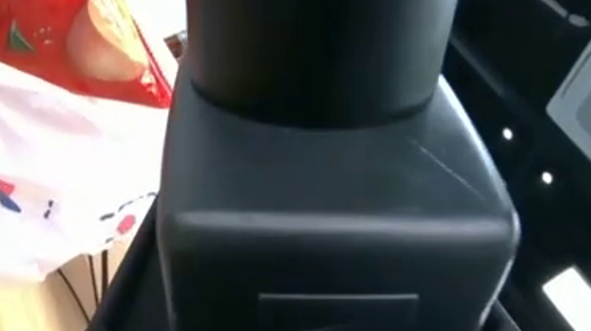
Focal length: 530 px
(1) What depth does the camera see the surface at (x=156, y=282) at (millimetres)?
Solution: 86 mm.
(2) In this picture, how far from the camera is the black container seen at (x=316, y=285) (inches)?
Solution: 2.2 in.
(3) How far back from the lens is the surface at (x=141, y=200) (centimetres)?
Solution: 23.4 cm.
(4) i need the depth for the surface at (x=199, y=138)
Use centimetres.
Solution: 6.2 cm.
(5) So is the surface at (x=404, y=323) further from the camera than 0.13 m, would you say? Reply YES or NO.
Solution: NO.
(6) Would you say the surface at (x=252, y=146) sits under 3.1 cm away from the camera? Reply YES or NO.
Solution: NO.
